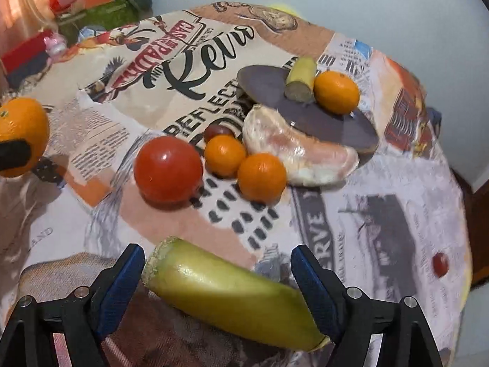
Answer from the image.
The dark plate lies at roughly 25 cm from the camera.
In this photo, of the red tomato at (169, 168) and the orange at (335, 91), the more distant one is the orange.
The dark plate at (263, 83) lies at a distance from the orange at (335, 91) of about 9 cm.
